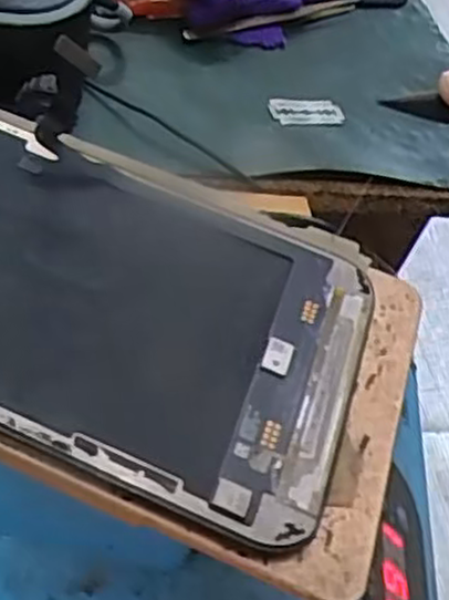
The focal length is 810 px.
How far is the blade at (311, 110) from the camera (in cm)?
45.1
